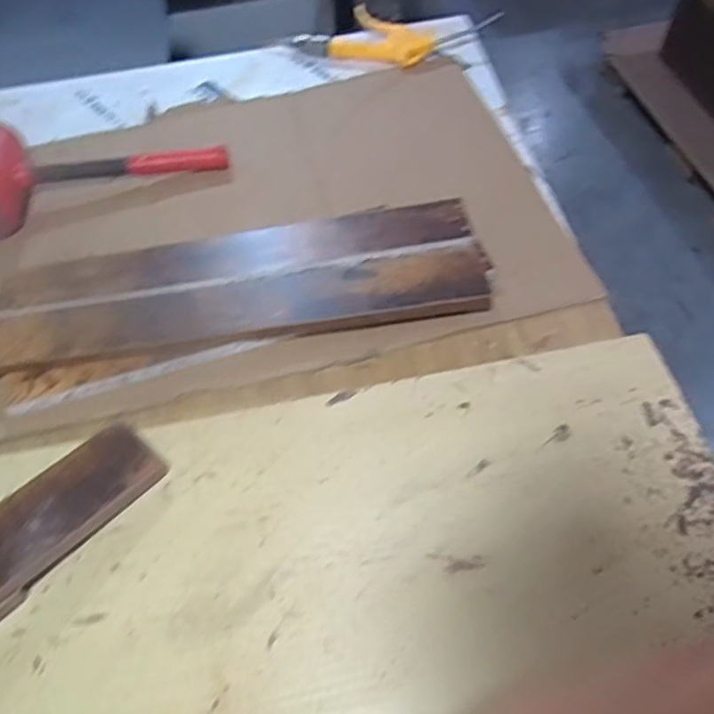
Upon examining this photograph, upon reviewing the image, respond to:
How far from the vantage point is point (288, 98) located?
33.30 inches

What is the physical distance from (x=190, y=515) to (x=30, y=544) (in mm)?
116

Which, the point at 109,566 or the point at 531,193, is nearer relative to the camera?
the point at 109,566

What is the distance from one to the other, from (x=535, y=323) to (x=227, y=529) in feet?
1.078

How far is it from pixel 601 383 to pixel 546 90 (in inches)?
86.37

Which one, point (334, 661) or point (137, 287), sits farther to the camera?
point (137, 287)

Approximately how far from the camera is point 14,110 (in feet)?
2.967

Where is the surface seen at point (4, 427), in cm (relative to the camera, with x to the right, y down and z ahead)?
(-31.2, 6.3, 58.8)

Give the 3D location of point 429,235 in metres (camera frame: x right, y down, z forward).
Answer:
(0.069, -0.118, 0.657)

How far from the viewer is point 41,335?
615mm

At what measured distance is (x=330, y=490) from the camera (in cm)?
53.3

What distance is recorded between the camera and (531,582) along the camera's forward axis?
1.575 ft

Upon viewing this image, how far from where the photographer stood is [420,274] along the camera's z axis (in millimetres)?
626

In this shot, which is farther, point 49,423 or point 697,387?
point 697,387

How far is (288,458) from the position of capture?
0.549m

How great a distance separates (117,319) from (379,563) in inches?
12.72

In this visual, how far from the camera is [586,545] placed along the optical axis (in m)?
0.492

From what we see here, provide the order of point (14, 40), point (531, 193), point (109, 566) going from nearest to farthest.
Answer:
point (109, 566) < point (531, 193) < point (14, 40)

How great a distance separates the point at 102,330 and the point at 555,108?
217.4cm

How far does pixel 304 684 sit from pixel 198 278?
0.365 meters

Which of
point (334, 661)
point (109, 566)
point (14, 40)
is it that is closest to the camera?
point (334, 661)

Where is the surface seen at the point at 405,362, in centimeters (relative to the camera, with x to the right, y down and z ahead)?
(4.3, 0.5, 61.7)

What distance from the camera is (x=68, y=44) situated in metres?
1.426
